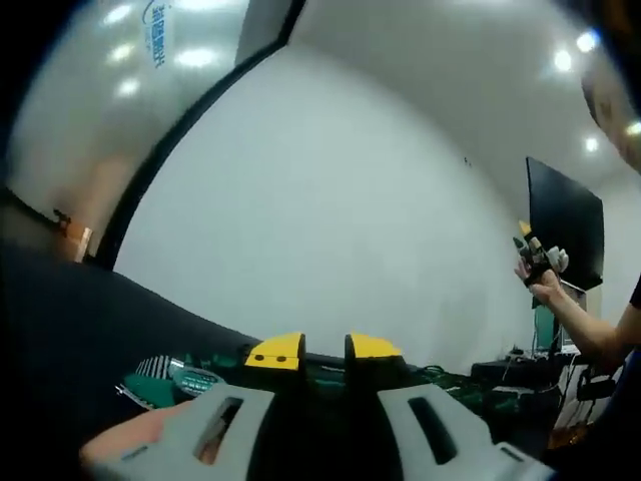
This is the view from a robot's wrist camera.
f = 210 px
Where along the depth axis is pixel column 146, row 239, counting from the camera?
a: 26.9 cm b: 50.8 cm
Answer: b
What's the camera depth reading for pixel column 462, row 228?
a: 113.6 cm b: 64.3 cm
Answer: a
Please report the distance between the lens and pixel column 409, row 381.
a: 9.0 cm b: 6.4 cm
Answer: b
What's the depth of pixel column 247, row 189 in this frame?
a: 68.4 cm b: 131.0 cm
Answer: a
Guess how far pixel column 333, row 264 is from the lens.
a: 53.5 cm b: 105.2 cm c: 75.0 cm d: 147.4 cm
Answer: c
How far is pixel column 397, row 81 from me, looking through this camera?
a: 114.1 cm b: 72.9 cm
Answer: a
